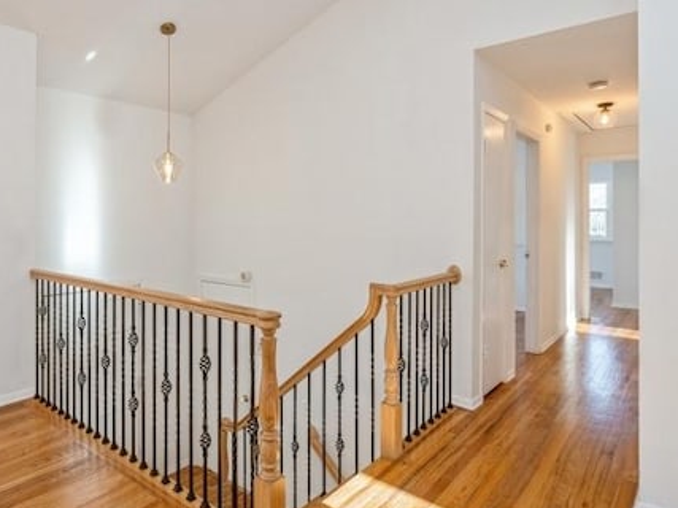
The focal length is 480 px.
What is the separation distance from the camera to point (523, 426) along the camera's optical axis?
3417 mm

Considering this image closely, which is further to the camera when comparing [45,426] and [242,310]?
[45,426]

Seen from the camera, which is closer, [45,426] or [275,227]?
[45,426]

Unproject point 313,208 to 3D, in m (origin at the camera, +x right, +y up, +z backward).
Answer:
(-0.26, 0.44, -4.55)

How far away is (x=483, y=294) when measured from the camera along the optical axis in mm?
3800

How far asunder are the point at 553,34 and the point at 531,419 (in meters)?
2.58

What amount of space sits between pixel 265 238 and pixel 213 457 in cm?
263

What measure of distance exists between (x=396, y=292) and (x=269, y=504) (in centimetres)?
135

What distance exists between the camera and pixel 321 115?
14.6ft

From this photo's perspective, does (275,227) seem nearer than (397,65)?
No

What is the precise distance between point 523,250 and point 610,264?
2830 mm

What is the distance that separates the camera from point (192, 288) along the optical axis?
229 inches

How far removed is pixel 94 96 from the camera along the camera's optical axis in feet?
15.3

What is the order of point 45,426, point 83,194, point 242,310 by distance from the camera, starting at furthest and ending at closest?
1. point 83,194
2. point 45,426
3. point 242,310

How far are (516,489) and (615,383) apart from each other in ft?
7.15

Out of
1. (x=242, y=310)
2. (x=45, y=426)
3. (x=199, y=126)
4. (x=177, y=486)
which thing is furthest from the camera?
(x=199, y=126)

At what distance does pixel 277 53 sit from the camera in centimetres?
476

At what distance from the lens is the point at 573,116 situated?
5691 mm

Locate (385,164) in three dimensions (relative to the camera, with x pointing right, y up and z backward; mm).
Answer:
(364, 749, -4016)

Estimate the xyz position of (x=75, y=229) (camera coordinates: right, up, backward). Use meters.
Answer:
(-2.64, 0.25, -4.59)

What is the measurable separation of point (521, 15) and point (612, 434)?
278cm

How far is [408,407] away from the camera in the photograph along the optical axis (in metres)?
3.26

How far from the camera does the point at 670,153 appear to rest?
7.42 ft
